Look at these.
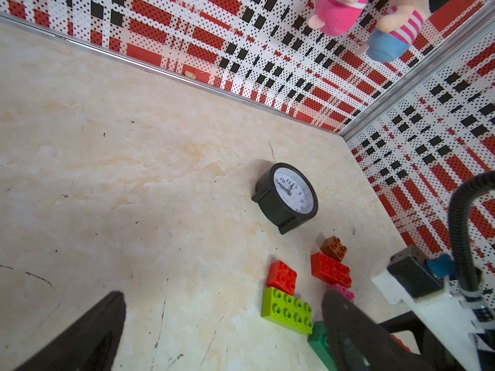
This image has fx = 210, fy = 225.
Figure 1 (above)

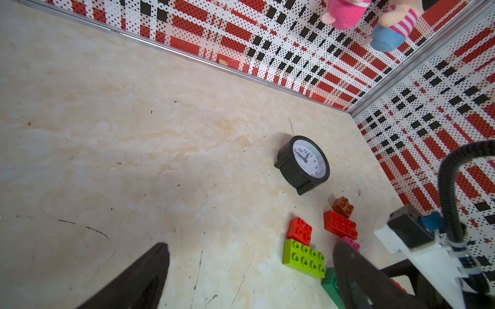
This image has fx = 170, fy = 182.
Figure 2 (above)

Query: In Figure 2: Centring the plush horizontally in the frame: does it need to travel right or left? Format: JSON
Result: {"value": "left"}
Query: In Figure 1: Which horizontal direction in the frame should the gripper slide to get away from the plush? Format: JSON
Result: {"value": "left"}
